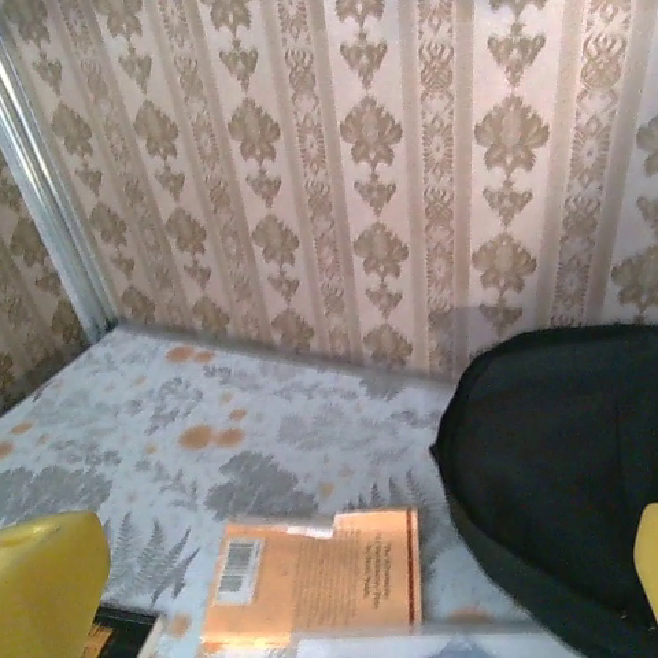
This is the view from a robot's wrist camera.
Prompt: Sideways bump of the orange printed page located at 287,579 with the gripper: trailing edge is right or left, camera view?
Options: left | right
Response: right

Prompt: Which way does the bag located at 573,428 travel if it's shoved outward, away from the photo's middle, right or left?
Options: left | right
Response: right

